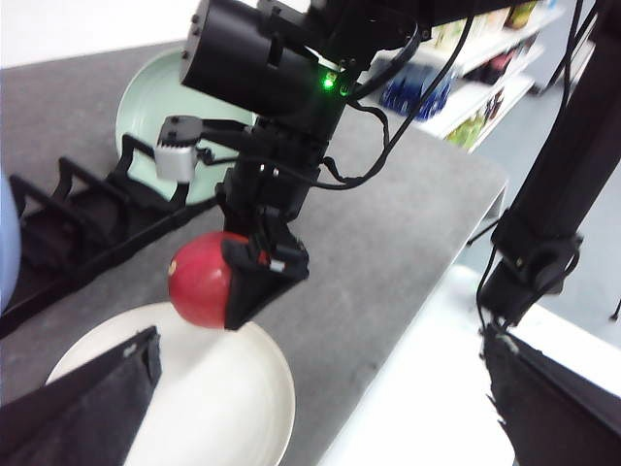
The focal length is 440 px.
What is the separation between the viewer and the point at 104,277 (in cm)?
48.0

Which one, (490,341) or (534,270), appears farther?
(534,270)

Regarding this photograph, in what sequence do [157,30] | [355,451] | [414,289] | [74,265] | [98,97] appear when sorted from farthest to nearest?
[157,30] → [98,97] → [414,289] → [74,265] → [355,451]

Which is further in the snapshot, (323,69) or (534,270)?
(534,270)

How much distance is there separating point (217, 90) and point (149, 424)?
279 millimetres

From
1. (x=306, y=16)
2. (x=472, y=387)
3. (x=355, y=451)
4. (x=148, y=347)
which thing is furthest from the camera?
(x=472, y=387)

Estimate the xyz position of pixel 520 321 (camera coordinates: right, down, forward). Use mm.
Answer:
(263, 119, 590)

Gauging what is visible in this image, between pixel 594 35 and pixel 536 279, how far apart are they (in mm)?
259

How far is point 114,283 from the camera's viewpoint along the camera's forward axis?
1.564 ft

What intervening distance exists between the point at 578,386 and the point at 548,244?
1.425 feet

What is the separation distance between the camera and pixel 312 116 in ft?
1.025

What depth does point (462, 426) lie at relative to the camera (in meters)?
0.449

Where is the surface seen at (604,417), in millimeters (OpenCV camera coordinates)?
(51, 33, 79)

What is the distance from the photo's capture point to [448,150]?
0.934m

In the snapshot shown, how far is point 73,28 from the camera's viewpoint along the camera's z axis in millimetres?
825

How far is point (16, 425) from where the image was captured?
7.5cm

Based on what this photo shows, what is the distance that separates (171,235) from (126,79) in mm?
438

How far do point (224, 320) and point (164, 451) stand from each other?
129mm

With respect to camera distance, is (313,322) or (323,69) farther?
(313,322)

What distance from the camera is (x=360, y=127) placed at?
3.006ft

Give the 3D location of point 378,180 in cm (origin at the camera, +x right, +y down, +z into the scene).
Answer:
(9.8, -9.2, 77.4)

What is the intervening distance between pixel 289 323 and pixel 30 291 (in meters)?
0.259

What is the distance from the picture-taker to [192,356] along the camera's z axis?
426 mm
